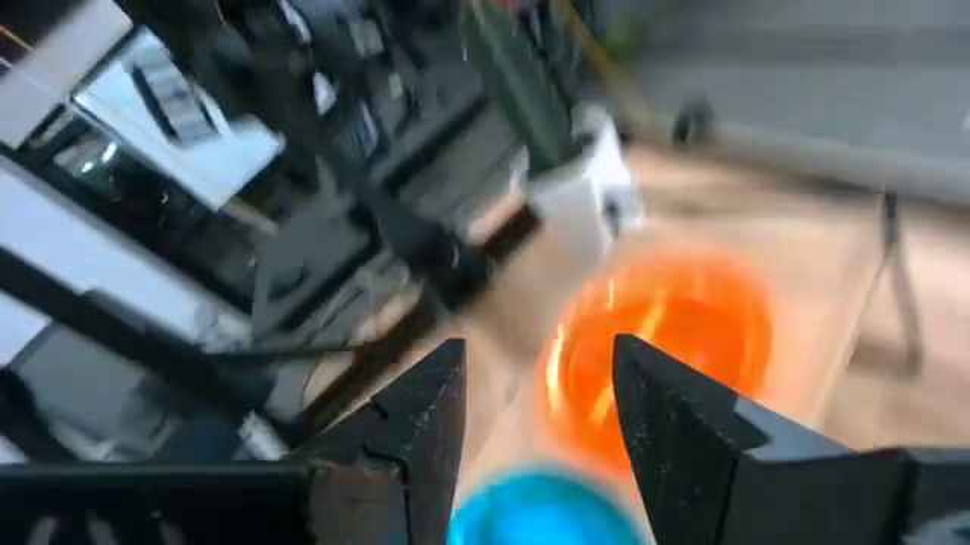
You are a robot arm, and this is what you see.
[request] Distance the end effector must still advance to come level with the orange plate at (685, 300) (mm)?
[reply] 219 mm
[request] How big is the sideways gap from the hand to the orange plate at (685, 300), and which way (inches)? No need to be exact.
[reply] right by 5 in
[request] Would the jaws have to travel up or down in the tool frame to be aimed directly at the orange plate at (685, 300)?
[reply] down
